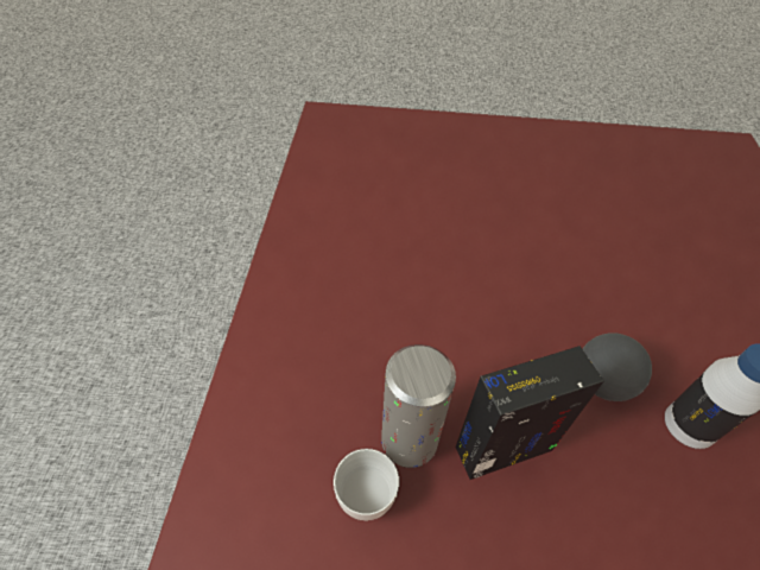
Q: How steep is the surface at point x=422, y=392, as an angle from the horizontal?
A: 1°
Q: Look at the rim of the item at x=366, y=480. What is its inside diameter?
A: 5.2 centimeters
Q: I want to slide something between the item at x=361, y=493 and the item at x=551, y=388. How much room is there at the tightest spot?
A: 6.7 centimeters
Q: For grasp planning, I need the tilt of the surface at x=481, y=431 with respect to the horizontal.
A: 90°
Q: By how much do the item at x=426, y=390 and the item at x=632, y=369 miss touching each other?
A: 15.3 centimeters
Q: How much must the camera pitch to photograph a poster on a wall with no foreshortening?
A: 51°
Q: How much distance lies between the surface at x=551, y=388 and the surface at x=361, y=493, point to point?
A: 19.4 centimeters
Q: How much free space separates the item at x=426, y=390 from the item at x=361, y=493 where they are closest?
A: 1.1 centimeters
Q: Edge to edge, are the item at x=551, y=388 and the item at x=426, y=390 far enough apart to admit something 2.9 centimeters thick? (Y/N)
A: N
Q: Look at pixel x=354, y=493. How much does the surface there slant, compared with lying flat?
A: 0°
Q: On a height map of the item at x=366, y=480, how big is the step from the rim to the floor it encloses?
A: 3.3 centimeters
